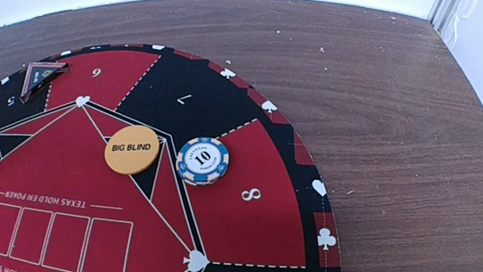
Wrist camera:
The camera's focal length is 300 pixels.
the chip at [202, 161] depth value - 23.0 centimetres.
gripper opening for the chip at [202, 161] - 4.0 centimetres.
